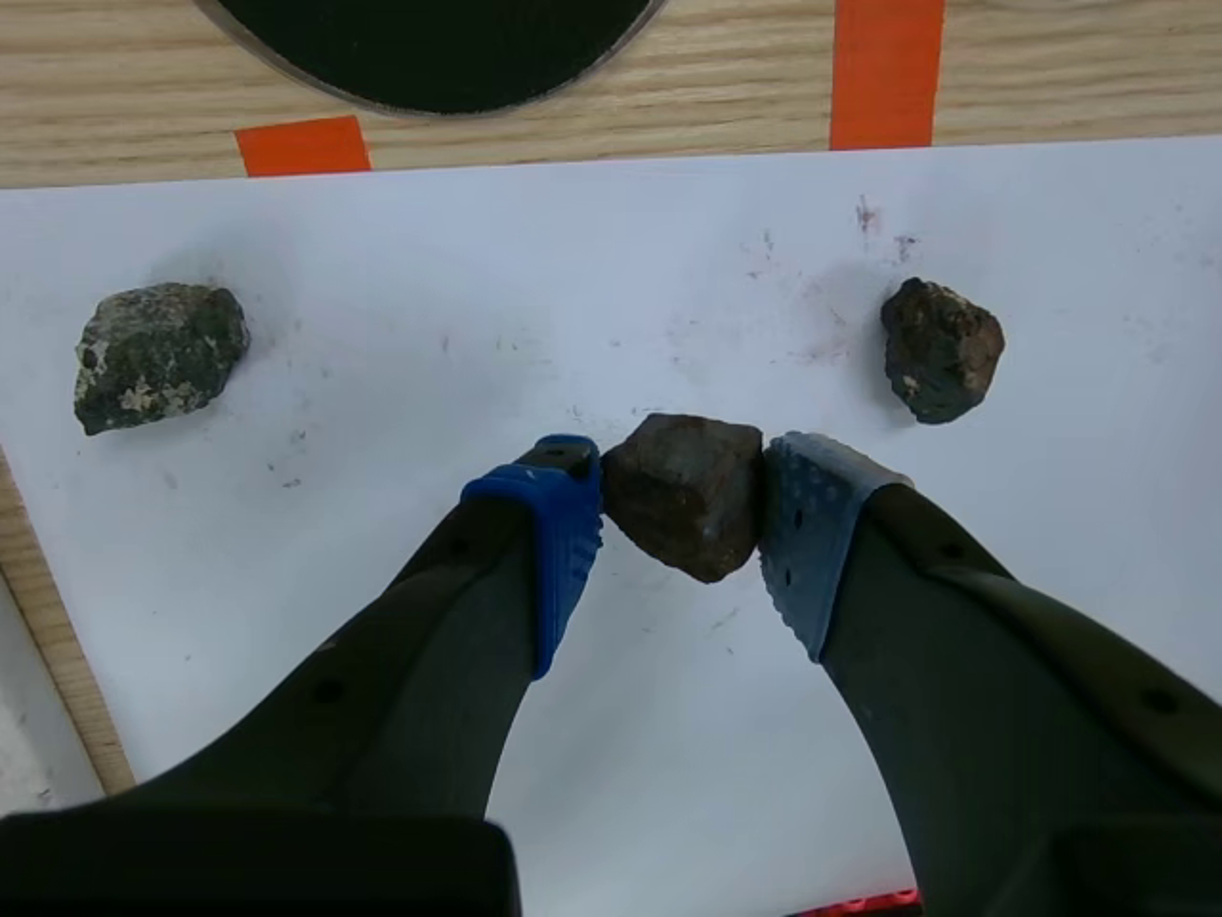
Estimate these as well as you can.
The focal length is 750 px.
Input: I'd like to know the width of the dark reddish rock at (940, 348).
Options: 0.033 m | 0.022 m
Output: 0.022 m
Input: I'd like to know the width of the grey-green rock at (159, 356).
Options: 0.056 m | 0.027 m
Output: 0.027 m
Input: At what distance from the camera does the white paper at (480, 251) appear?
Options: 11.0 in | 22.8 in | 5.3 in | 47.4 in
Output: 5.3 in
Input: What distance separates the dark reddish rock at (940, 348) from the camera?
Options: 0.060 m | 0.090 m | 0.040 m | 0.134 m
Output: 0.134 m
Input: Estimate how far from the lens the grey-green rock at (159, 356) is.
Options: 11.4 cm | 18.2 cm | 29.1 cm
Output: 11.4 cm
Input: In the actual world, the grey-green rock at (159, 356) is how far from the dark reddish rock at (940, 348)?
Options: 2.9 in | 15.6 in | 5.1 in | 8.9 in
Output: 5.1 in
